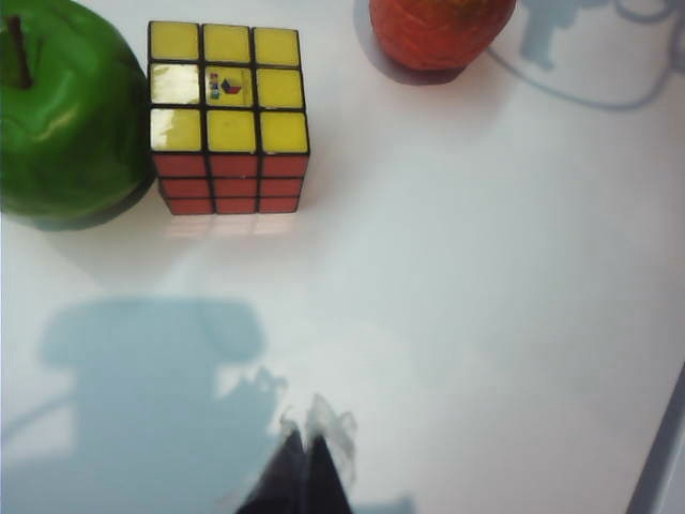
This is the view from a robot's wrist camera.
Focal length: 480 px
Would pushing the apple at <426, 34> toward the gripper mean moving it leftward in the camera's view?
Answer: Yes
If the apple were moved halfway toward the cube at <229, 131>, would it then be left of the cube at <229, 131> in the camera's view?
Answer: No
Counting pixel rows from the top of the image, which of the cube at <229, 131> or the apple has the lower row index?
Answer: The apple
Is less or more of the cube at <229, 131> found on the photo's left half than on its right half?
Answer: More
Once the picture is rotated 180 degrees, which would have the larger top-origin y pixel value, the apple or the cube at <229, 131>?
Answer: The apple
